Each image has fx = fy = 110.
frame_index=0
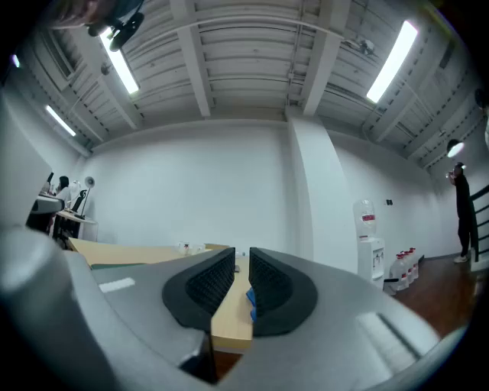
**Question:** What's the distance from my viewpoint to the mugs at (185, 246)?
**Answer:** 0.73 m

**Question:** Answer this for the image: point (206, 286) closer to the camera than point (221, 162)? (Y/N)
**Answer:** Y

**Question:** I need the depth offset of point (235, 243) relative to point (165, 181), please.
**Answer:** -0.34 m

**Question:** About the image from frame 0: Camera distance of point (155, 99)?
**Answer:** 1.51 m

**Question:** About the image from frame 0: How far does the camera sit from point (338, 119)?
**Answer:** 1.59 m

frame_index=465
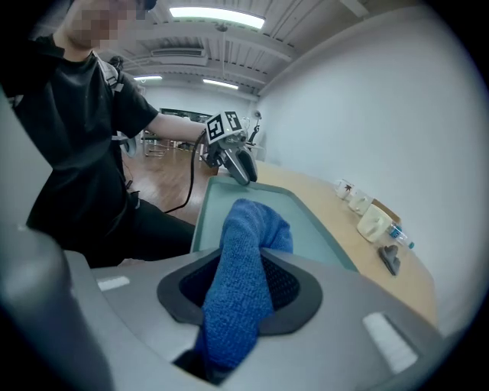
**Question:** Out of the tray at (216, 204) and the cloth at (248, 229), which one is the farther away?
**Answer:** The tray

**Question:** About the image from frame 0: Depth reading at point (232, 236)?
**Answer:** 1.11 m

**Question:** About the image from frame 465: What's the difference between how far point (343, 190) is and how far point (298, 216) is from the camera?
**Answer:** 0.25 m

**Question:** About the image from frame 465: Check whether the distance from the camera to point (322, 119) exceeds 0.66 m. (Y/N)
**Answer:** Y

